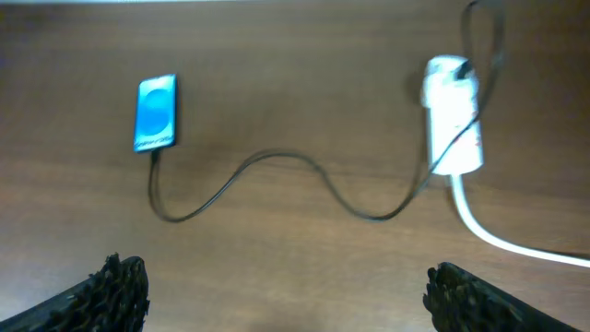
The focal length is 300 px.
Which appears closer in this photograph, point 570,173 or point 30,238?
point 570,173

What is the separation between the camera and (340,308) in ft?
1.284

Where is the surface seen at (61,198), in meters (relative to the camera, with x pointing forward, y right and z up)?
(0.511, -0.398, -0.058)

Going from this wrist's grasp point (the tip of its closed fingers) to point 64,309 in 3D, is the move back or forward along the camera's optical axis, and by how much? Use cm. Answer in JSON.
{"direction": "back", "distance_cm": 3.2}

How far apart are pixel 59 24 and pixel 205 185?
2.013ft

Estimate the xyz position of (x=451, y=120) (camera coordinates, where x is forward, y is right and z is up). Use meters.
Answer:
(0.459, 0.245, 0.069)

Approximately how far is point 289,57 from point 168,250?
0.411m

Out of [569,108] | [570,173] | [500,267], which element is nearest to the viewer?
[500,267]

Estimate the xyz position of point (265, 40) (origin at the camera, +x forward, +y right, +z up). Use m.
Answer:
(0.618, -0.056, 0.258)

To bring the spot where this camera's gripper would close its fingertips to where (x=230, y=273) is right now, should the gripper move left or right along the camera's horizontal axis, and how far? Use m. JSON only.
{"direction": "left", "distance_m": 0.089}

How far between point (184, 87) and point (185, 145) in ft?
0.440

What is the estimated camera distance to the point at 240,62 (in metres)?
0.598

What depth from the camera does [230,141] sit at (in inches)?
20.50

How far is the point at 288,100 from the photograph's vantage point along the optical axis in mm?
544

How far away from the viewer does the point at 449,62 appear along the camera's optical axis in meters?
0.508

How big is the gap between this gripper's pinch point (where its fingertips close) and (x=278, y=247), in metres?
0.350

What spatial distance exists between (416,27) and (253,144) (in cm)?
39.7

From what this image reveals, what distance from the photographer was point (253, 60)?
0.597m

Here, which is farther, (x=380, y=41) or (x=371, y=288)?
(x=380, y=41)

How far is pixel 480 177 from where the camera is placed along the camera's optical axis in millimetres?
443

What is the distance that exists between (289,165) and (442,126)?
243 mm

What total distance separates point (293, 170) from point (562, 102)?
0.450m

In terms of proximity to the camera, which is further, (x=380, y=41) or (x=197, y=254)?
(x=380, y=41)

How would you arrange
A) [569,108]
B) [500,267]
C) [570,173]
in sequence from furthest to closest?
[569,108], [570,173], [500,267]

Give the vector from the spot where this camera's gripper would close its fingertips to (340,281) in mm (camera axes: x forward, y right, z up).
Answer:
(310, 66, -124)

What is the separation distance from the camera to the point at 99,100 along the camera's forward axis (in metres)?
0.601

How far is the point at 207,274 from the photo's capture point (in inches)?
16.90
